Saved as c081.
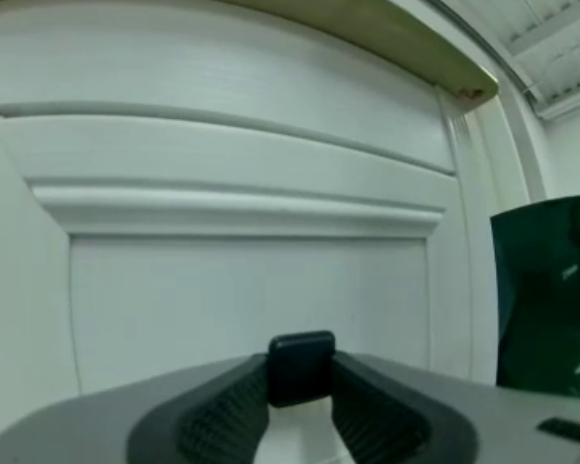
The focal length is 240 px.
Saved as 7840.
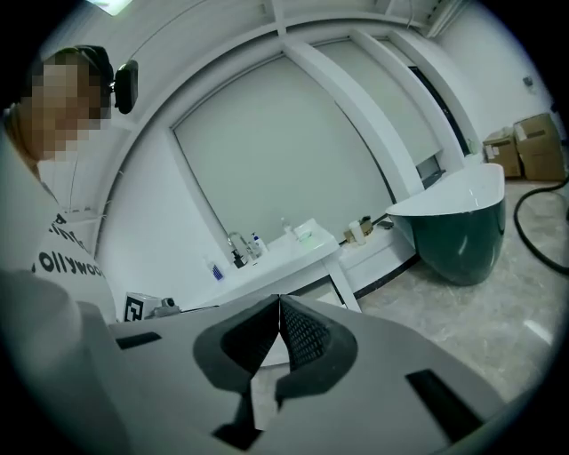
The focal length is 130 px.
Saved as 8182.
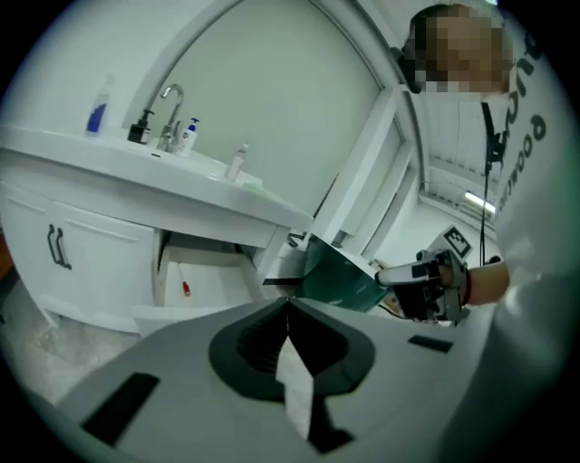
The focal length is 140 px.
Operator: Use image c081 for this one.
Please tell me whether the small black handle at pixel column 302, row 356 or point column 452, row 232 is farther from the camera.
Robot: point column 452, row 232
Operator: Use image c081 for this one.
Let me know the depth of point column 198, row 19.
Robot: roughly 10.9cm
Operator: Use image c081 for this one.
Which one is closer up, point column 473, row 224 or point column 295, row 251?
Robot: point column 295, row 251
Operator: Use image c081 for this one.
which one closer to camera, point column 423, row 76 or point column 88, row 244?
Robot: point column 88, row 244
